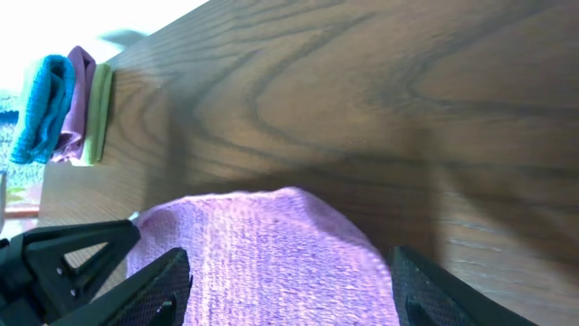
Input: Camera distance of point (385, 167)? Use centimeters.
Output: 14.0
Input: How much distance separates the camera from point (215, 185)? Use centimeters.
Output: 23.2
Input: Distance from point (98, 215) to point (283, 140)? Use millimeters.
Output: 373
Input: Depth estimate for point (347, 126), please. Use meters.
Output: 0.156
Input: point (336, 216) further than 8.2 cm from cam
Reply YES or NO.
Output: YES
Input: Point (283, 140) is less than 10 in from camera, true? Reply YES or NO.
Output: YES
